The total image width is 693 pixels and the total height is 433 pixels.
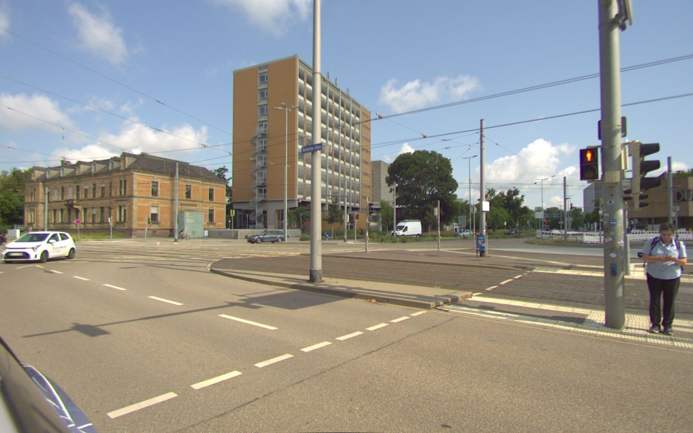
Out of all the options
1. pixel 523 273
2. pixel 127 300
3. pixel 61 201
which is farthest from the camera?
pixel 61 201

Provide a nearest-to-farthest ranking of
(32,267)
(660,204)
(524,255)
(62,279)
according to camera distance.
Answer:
(62,279), (32,267), (524,255), (660,204)

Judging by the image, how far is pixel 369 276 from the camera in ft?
41.3

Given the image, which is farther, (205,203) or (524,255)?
(205,203)

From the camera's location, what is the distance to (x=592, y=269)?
14.0 meters

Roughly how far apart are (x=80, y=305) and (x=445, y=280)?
970 centimetres

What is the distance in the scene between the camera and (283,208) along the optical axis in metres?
78.2

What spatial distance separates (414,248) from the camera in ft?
95.2

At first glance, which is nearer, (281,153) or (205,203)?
(205,203)

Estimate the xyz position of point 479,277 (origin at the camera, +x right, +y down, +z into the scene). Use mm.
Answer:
(4762, 2067, 12353)

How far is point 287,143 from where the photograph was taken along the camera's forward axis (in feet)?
255

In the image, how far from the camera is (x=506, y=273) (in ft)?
44.7

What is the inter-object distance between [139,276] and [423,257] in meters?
13.8

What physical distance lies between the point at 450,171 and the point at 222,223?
49.1 metres

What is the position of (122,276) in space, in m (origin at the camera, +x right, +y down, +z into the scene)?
(-7.28, 1.97, 12.00)

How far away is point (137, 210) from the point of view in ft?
186

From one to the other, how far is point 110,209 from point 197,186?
1434cm

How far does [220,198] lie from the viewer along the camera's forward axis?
237 feet

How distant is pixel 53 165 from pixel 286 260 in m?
76.0

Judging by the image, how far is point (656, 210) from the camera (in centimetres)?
4796

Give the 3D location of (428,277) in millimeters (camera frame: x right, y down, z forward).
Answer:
(3001, 2081, 12332)

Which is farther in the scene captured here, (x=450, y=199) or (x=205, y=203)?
(x=450, y=199)

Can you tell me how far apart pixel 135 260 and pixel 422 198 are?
66101mm
